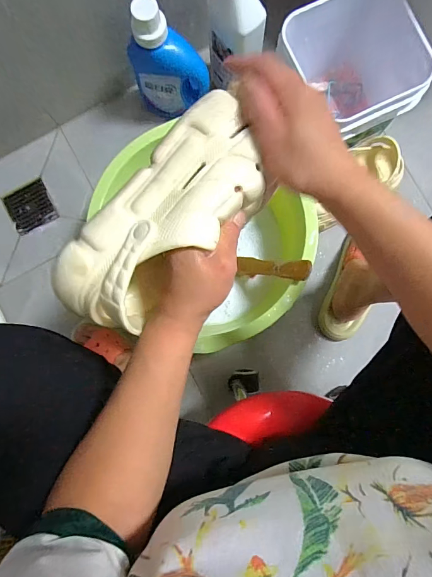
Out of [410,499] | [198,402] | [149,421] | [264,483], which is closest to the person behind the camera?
[410,499]

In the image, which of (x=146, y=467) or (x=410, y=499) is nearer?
(x=410, y=499)

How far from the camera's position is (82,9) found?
25.75 inches

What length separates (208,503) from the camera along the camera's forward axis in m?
0.25

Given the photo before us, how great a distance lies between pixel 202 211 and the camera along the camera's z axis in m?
0.28

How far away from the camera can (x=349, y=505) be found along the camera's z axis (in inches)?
8.55

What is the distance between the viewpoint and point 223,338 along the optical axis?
55.5 centimetres

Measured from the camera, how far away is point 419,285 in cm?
26.4

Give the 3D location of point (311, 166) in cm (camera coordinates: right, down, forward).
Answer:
(7.4, -9.4, 27.5)

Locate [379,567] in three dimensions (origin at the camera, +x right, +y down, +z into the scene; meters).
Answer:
(0.088, 0.150, 0.179)

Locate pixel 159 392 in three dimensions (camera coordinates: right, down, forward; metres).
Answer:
(-0.048, 0.090, 0.297)

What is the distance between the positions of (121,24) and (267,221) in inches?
18.24

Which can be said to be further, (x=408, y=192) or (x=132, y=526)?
(x=408, y=192)

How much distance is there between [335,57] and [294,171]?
0.62m

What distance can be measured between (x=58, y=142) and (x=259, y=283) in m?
0.55

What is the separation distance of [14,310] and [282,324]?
559mm

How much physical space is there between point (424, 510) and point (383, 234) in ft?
0.61

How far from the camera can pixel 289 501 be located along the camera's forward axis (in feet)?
0.77

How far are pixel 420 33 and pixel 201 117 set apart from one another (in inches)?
19.44

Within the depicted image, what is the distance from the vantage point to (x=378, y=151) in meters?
0.71

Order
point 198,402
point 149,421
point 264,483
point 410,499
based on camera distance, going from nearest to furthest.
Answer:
point 410,499, point 264,483, point 149,421, point 198,402

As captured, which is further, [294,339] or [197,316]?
[294,339]

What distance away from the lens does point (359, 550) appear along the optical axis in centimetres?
19.1
